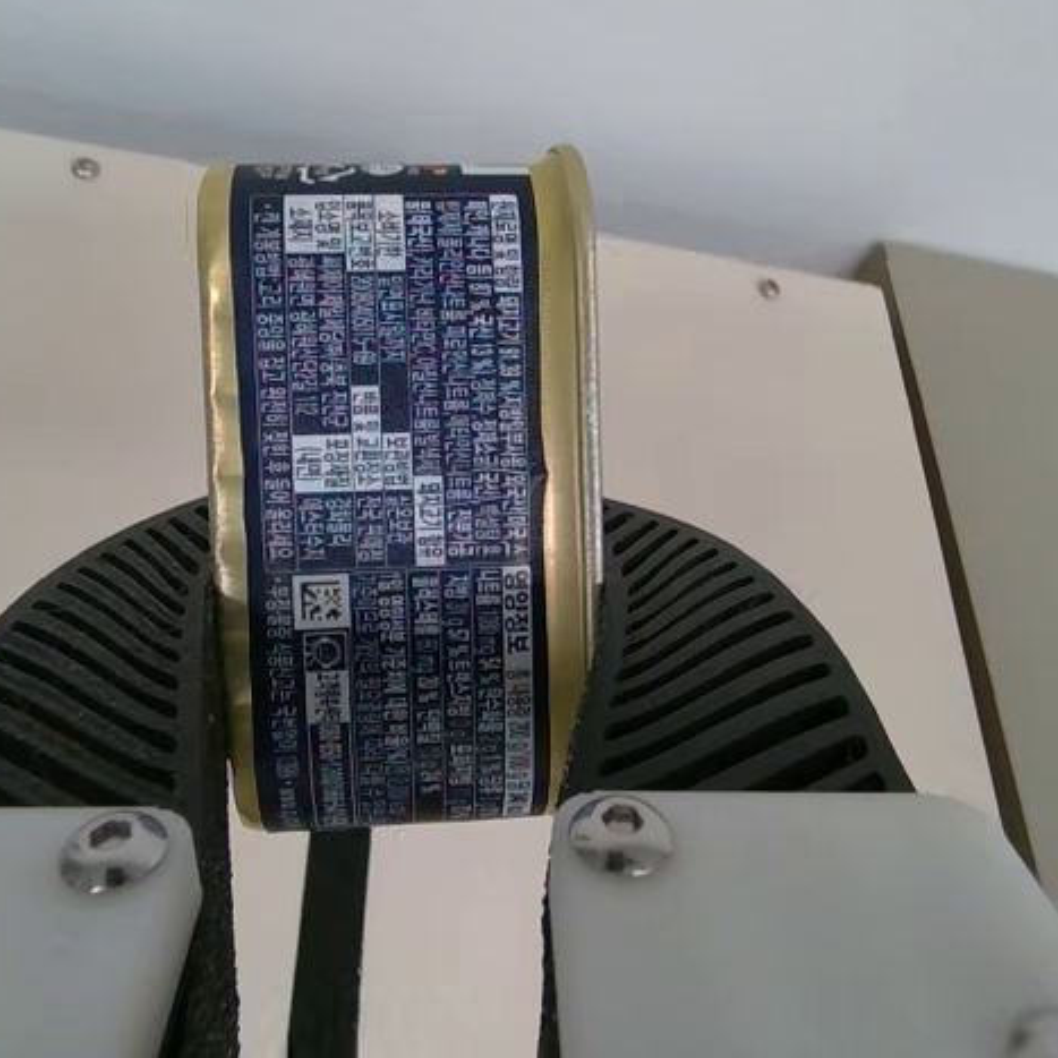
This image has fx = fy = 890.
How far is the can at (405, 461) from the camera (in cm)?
10.5
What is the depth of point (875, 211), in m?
0.582
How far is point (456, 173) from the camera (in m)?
0.102
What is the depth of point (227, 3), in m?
0.464
